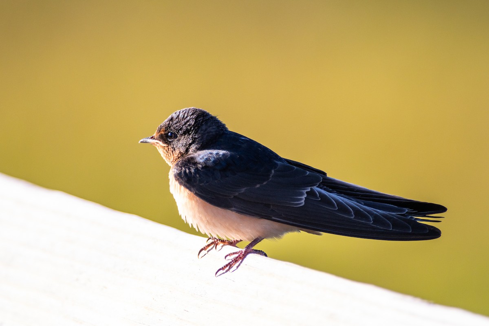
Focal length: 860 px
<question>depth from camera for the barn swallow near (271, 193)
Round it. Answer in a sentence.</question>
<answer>In camera coordinates, the barn swallow near (271, 193) has a depth of 38 cm.</answer>
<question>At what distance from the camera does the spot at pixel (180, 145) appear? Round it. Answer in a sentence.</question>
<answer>From the lens, the spot at pixel (180, 145) is about 42 cm away.</answer>
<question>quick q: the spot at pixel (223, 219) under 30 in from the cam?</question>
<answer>yes</answer>
